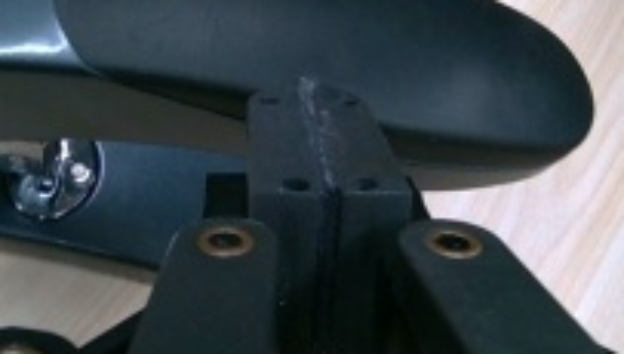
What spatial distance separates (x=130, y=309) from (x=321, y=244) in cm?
10.5

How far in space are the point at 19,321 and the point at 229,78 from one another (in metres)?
0.102

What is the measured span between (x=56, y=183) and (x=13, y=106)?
2.17 inches

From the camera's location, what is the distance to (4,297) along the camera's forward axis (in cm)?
16.5

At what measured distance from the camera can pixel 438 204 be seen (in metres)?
0.214

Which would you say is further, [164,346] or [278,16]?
[278,16]

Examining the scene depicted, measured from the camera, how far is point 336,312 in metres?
0.087

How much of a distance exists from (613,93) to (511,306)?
216 millimetres

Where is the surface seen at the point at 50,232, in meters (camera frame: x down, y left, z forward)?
(0.014, 0.066, 0.165)

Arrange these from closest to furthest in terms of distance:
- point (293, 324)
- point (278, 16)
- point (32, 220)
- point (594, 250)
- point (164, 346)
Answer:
point (164, 346)
point (293, 324)
point (278, 16)
point (32, 220)
point (594, 250)

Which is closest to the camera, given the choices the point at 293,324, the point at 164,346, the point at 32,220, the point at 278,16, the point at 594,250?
the point at 164,346

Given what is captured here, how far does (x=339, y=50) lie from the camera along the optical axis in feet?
0.357

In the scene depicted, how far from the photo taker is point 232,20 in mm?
104

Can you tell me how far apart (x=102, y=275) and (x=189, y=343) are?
123mm

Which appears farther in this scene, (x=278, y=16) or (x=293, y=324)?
(x=278, y=16)

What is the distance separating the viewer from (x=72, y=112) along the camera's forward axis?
0.115m

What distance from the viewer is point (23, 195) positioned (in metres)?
0.162

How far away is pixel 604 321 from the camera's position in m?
0.217

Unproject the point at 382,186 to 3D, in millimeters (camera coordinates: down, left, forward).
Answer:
(1, -8, 83)

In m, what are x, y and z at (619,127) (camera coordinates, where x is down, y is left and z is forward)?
(-0.018, -0.111, 0.252)

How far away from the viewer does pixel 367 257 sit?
0.278 ft

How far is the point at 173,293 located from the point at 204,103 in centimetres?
4.3

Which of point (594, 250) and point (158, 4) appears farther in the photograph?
point (594, 250)
